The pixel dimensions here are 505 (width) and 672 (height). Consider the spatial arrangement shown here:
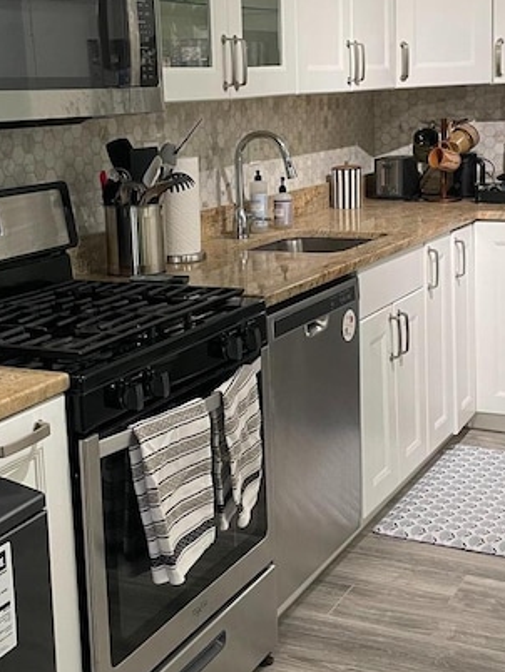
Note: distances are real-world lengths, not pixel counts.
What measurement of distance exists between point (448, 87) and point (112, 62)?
2753 mm

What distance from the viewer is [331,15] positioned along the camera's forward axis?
150 inches

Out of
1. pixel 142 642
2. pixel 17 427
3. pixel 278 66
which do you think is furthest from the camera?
pixel 278 66

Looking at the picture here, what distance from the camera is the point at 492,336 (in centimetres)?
441

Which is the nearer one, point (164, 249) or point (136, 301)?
point (136, 301)

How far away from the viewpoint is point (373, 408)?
343cm

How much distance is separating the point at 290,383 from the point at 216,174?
1.28 metres

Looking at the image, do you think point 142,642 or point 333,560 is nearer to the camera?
point 142,642

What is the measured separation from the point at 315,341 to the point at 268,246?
0.87m

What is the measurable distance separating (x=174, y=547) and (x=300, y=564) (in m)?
0.87

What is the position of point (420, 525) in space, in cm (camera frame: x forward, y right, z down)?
(364, 54, 61)

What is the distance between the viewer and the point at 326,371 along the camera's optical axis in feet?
9.96

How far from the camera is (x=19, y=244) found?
2727 millimetres

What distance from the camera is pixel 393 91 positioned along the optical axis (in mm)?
5056

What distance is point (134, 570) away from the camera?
2184mm

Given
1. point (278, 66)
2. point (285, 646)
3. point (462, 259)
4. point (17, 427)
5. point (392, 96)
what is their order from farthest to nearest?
point (392, 96)
point (462, 259)
point (278, 66)
point (285, 646)
point (17, 427)

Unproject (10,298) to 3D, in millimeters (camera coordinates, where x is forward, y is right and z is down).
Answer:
(2649, -579, -91)

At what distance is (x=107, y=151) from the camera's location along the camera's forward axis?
312 cm

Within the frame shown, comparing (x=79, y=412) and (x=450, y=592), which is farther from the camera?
(x=450, y=592)

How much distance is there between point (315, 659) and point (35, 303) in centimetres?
114

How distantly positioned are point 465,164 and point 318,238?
1134 mm

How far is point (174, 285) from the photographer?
2.78 metres

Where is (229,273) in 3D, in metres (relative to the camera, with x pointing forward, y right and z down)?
(3.07, -0.06, -0.17)
